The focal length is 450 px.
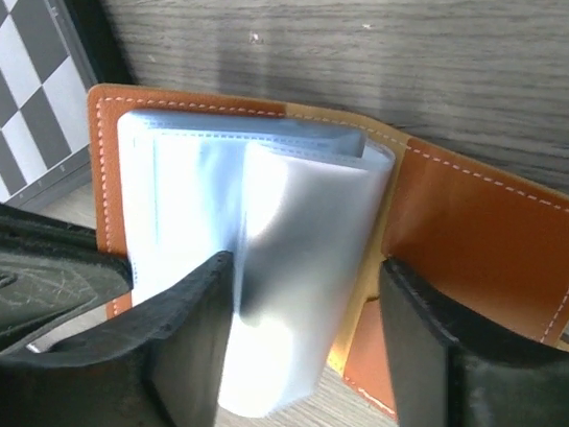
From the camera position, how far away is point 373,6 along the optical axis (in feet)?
0.418

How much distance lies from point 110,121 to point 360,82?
7.6 centimetres

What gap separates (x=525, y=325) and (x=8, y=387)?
0.124 m

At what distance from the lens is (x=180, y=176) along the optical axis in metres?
0.134

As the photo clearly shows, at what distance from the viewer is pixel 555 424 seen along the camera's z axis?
47mm

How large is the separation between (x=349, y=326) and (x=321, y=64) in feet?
0.309

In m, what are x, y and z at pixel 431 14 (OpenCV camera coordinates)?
(0.039, -0.053, 0.117)

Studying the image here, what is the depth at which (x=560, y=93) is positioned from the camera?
10.4 cm

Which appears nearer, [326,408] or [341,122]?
[341,122]

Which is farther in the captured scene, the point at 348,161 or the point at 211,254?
the point at 211,254

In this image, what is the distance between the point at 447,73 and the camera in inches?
4.71

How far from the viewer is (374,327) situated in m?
0.160

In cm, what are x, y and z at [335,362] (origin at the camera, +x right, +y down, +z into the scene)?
(2.1, 6.0, 18.0)

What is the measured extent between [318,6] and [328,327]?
0.101 meters

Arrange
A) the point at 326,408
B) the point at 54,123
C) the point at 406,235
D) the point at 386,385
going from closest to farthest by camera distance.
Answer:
the point at 406,235 → the point at 386,385 → the point at 326,408 → the point at 54,123

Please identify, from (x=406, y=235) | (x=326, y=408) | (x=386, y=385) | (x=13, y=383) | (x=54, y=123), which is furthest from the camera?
(x=54, y=123)

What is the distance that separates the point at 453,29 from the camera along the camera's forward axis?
0.377ft

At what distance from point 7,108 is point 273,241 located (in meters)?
0.208

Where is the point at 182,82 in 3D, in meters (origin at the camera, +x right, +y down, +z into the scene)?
(-0.042, -0.054, 0.191)

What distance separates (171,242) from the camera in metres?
0.145

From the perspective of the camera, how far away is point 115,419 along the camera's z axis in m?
0.063

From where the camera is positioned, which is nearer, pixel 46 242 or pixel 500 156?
pixel 500 156

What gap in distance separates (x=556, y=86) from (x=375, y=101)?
0.164ft
